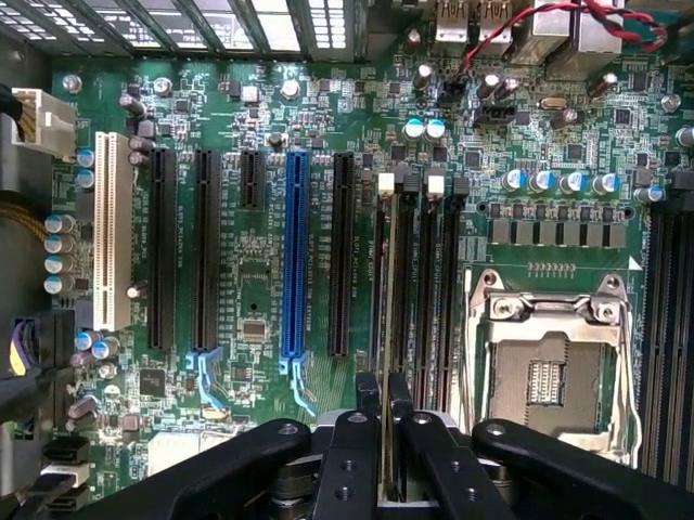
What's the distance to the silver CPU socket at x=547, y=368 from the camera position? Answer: 0.193m, roughly.
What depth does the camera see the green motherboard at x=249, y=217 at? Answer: Somewhere near 0.196m.
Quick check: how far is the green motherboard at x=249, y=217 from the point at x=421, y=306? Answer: They're about 0.088m apart.
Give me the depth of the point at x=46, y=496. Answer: Roughly 0.182m.
